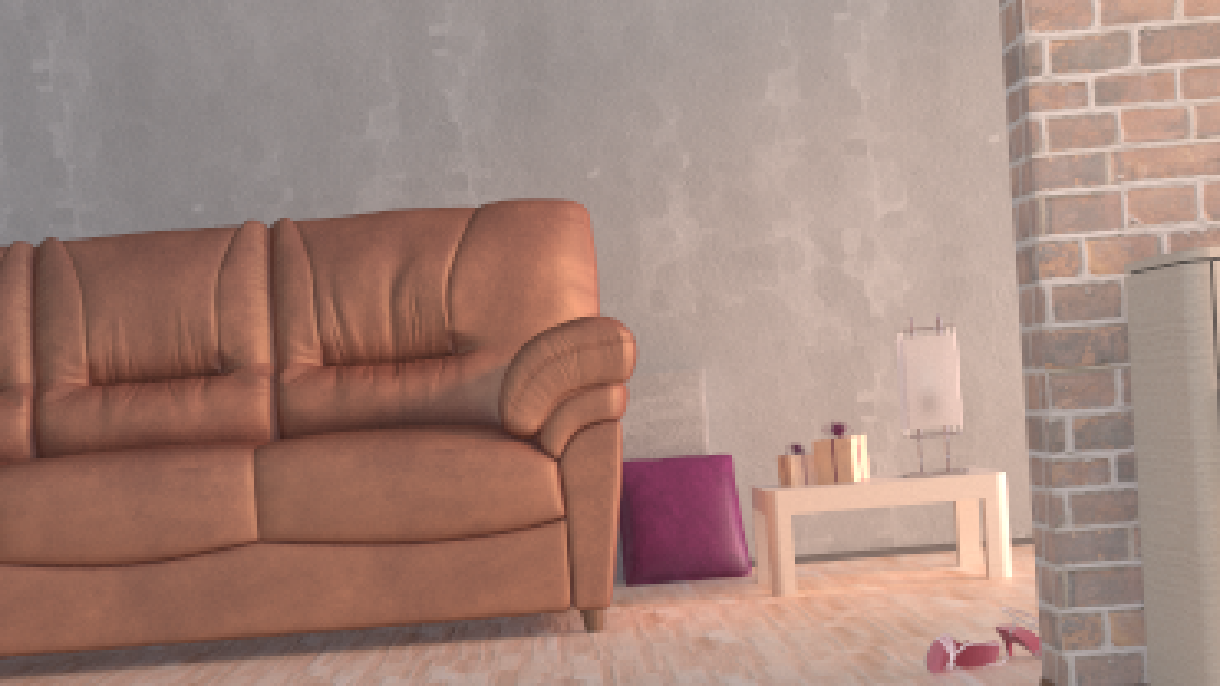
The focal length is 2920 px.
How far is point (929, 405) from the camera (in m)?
6.785
